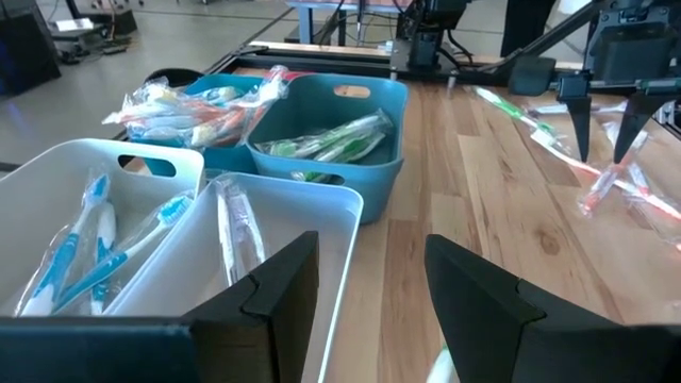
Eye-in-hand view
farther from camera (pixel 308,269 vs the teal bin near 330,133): teal bin near 330,133
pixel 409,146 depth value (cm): 46
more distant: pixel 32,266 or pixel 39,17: pixel 39,17
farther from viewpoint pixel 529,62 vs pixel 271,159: pixel 529,62
